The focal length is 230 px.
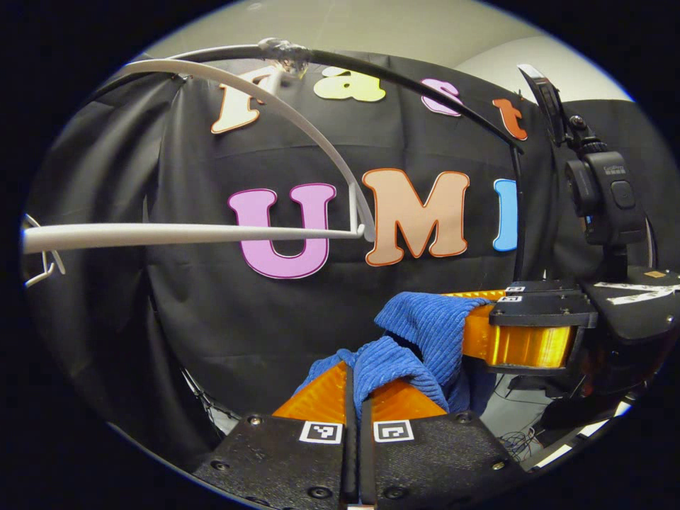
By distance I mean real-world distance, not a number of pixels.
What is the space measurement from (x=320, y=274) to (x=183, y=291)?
1.453 ft

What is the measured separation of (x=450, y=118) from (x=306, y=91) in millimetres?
466

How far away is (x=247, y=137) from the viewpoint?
20.83 inches

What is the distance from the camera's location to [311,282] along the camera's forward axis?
0.597 metres

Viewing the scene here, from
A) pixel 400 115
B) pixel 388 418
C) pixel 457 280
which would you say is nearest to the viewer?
pixel 388 418

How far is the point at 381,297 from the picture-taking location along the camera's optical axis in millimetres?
628

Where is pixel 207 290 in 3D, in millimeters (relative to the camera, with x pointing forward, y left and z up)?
(580, 394, -116)

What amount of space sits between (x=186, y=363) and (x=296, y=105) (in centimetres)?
102.8

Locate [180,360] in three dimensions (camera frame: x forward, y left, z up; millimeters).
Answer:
(596, 601, -435)

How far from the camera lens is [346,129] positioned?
1.744 ft

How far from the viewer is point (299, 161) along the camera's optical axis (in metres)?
0.548

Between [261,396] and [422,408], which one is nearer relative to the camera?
[422,408]

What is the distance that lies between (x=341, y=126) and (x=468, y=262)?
60.9 cm

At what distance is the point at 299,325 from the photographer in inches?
24.08

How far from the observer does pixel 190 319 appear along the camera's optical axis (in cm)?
58.3

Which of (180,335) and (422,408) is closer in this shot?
(422,408)

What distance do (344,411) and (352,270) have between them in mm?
526

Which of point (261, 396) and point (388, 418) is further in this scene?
point (261, 396)

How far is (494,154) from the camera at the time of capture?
1.881 feet

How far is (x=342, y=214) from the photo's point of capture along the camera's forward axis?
568mm

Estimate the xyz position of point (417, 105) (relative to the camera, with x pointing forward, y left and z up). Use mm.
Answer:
(537, -231, 539)

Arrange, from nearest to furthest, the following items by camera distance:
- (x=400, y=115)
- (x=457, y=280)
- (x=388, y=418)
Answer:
(x=388, y=418)
(x=400, y=115)
(x=457, y=280)

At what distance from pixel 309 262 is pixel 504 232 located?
65.7 centimetres
